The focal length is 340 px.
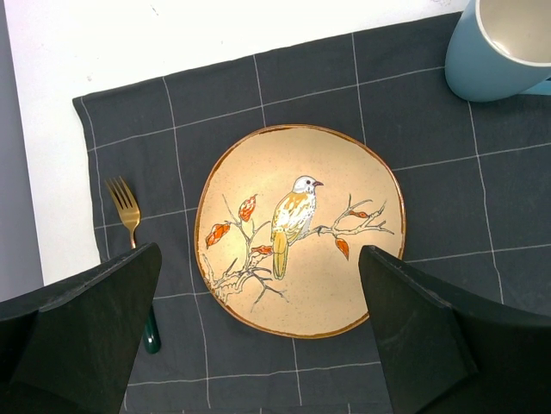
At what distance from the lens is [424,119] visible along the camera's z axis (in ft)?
1.03

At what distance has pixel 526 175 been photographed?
0.29 metres

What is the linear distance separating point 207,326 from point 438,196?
0.26 m

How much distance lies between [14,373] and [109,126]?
35.4 centimetres

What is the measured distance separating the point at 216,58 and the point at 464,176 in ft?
0.90

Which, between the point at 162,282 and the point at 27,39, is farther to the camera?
the point at 27,39

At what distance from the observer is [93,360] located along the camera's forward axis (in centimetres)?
9.5

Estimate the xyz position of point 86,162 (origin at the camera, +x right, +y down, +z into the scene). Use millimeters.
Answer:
(-212, -57, 382)

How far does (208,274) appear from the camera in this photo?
33.0cm

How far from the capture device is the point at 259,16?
1.139 ft

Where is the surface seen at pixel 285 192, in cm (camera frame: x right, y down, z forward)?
(1.3, -1.9, 33.0)

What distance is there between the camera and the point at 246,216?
1.107 feet

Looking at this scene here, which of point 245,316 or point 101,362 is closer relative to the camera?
point 101,362

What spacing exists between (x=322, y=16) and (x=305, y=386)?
36.5 centimetres

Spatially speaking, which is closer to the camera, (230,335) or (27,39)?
(230,335)

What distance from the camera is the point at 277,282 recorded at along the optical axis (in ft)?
1.08

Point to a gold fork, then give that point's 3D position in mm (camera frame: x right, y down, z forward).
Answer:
[130, 211], at (-154, -1, 364)

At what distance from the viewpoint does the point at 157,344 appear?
35.6 cm
